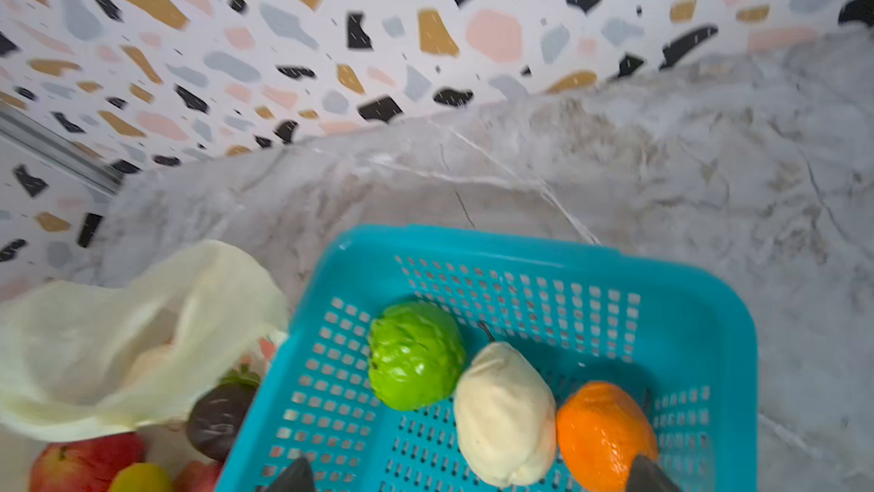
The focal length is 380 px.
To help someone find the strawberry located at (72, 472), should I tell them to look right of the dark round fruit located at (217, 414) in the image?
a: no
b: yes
a
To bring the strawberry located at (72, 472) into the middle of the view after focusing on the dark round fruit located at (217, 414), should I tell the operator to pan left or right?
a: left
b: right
a
